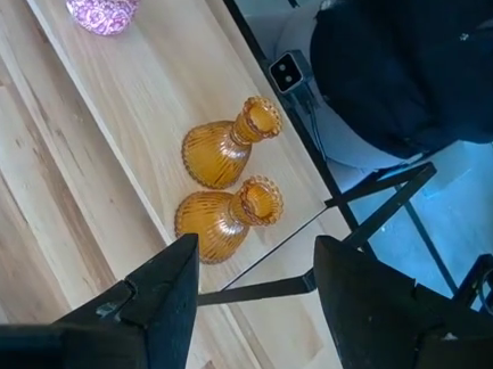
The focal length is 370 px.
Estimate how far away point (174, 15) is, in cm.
41.7
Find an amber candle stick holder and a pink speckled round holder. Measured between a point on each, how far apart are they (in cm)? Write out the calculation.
Amber candle stick holder: at (219, 141), depth ≈ 34.5 cm
Pink speckled round holder: at (103, 7), depth ≈ 32.5 cm
Offset across the image ≈ 15.5 cm
Depth offset = 34.5 - 32.5 = 2.0 cm
Distance = √(offset across the image² + depth offset²) = √(15.5² + 2.0²) = 15.6 cm
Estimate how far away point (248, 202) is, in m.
0.28
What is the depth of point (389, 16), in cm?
46.3
